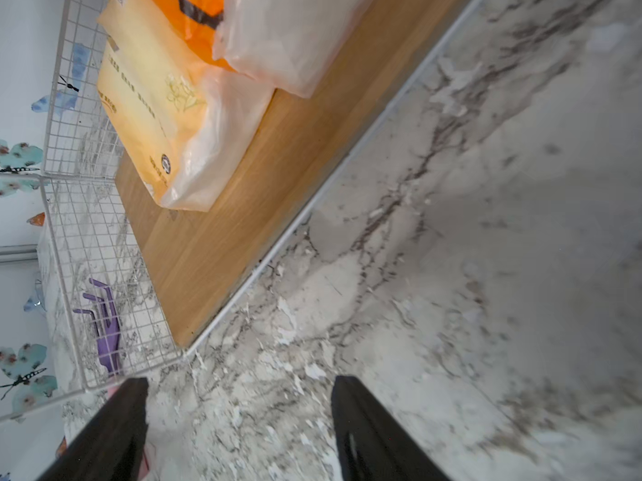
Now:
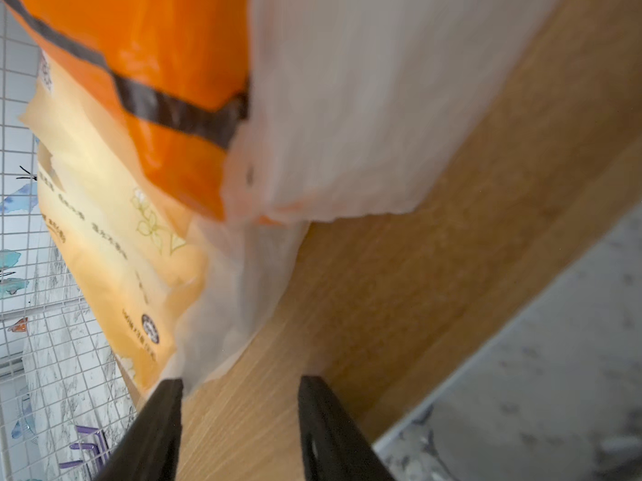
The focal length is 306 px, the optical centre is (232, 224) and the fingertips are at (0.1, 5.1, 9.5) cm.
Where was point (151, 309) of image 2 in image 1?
[168, 149]
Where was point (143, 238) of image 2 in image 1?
[169, 103]
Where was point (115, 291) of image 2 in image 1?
[146, 144]
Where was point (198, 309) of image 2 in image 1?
[194, 144]
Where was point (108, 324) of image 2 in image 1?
[139, 167]
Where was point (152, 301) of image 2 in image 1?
[170, 143]
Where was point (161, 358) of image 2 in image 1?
[170, 181]
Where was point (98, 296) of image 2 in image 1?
[134, 148]
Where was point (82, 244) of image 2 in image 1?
[127, 113]
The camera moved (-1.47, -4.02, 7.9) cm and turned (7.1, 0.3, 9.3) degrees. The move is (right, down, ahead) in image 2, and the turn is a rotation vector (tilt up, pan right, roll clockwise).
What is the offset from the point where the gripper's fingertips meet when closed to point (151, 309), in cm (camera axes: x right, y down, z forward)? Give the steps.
Match in image 1: (168, 149)
Lens distortion: small, but non-square pixels can throw off triangulation
Estimated depth ~ 10.4 cm
Right of the camera ~ -2.7 cm
Down from the camera ~ 2.7 cm
From the fingertips = (right, down, depth) - fingertips = (-2.7, 2.7, 10.4) - (0.1, 5.1, 9.5) = (-2.8, -2.4, 0.9) cm
Would closing now pinch that exact spot? no
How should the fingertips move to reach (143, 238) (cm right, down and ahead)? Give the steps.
Match in image 1: (169, 103)
Lens distortion: small, but non-square pixels can throw off triangulation
Estimated depth ~ 10.0 cm
Right of the camera = (x - centre x) * depth / focal length = (143 - 232) * 10.0 / 306 = -2.9 cm
Down from the camera = (y - centre y) * depth / focal length = (238 - 224) * 10.0 / 306 = 0.5 cm
From the fingertips = (right, down, depth) - fingertips = (-2.9, 0.5, 10.0) - (0.1, 5.1, 9.5) = (-3.0, -4.6, 0.5) cm
Would closing now pinch that exact spot? no
